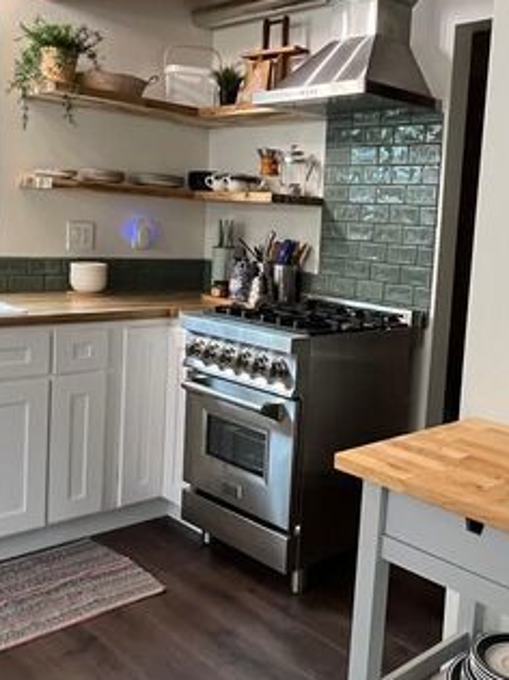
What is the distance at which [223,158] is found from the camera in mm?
3861

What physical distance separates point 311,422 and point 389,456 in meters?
1.33

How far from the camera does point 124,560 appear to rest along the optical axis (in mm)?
2912

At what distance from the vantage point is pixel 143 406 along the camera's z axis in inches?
122

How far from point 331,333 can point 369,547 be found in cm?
138

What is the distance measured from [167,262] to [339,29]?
1475 millimetres

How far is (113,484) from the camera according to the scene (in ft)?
10.1

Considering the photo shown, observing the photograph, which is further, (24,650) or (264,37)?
(264,37)

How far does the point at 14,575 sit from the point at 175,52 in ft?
8.19

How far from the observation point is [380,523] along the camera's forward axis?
1278 mm

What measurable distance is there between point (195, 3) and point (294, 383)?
228cm

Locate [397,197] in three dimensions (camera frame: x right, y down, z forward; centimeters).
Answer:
(60, -59, 297)

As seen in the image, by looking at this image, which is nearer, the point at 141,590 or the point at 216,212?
the point at 141,590

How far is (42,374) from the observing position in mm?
2793

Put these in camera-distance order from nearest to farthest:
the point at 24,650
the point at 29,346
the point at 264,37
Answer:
the point at 24,650 < the point at 29,346 < the point at 264,37

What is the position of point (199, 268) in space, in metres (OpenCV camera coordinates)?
(-0.28, -0.39, 3.96)

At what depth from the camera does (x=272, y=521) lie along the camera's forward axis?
269 cm

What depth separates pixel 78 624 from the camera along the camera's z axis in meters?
2.46

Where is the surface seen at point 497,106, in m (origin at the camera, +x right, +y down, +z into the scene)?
(0.52, -0.50, 1.51)

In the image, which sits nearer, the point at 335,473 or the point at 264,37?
the point at 335,473

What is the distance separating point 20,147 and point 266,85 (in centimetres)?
111

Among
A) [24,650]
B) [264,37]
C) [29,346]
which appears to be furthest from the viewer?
[264,37]

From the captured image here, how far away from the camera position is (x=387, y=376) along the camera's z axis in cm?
286
